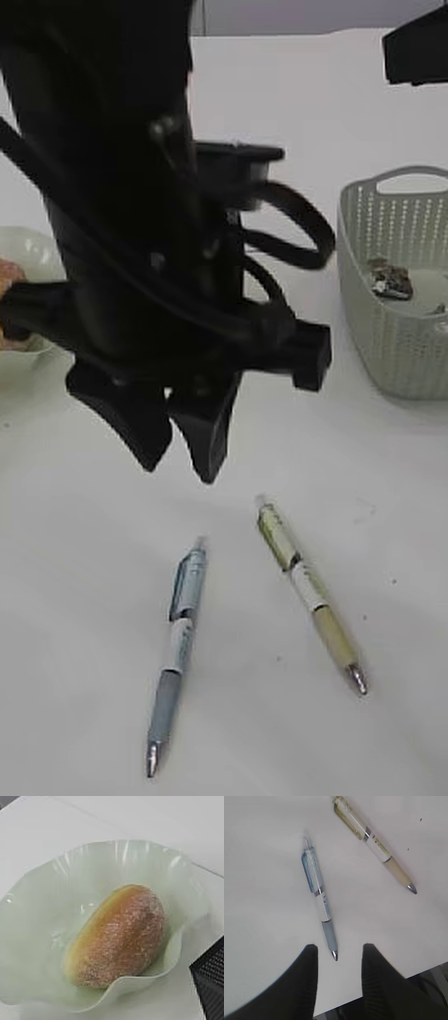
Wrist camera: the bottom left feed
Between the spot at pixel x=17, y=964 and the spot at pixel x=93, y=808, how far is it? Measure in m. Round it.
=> 0.30 m
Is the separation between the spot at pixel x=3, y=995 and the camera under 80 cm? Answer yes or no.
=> yes
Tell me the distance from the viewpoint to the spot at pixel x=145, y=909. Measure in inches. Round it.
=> 20 in
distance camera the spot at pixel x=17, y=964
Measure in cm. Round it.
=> 55 cm
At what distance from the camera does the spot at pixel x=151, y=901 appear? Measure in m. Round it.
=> 0.52 m
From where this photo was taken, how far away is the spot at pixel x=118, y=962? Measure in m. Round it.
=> 0.49 m
